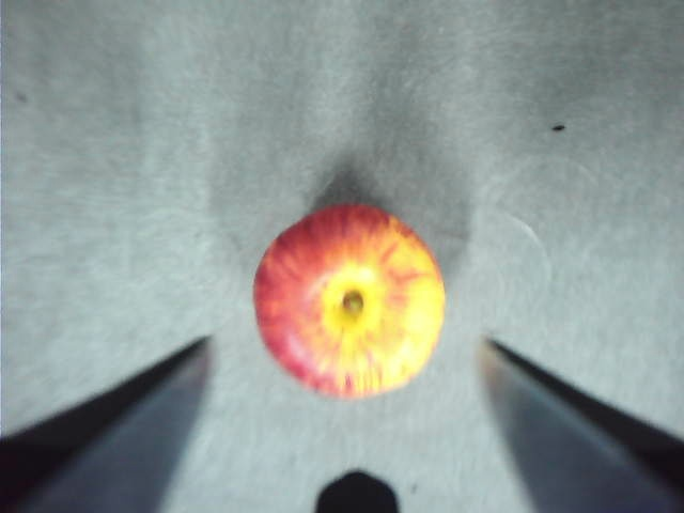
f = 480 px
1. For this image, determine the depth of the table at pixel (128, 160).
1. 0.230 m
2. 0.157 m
1
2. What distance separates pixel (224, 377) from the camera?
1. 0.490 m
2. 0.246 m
2
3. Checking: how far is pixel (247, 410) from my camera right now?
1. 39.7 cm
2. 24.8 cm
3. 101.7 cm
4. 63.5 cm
2
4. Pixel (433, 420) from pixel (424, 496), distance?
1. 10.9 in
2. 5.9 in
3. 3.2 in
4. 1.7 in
4
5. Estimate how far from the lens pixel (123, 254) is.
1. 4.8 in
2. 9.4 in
2
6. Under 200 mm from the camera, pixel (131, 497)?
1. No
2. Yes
2
